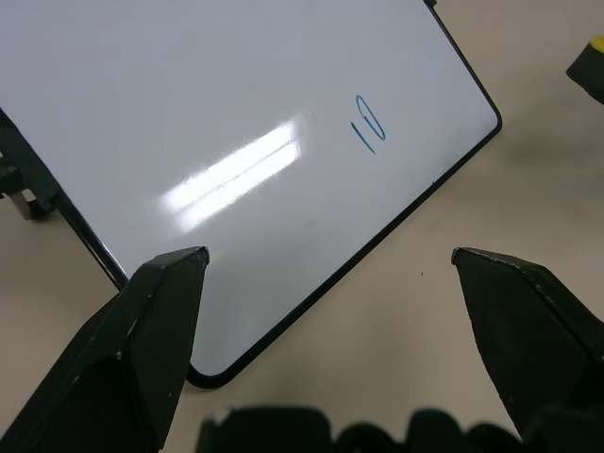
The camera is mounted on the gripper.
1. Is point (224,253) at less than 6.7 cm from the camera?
no
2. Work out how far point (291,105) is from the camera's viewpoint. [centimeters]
20.0 cm or so.
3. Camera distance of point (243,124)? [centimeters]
I'd estimate 18.4 cm.
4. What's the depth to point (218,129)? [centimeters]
That's 17.8 cm.
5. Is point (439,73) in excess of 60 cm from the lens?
no
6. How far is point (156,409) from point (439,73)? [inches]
About 10.6 in, straight-line.
